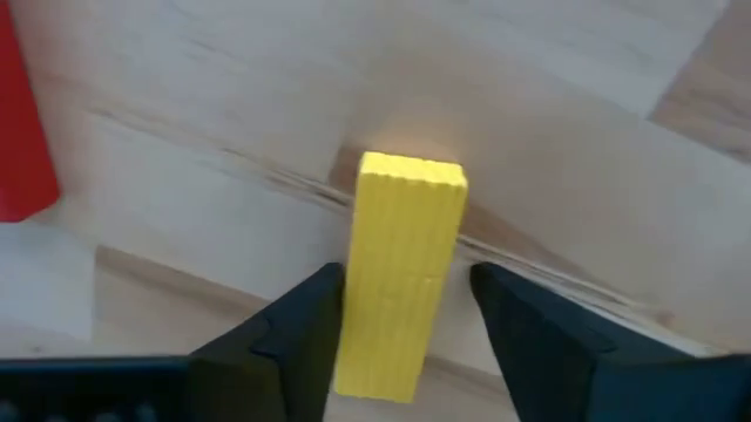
> Is it the red block at pixel (29, 191) or the yellow block at pixel (411, 188) that's closer to the gripper fingers?
The yellow block
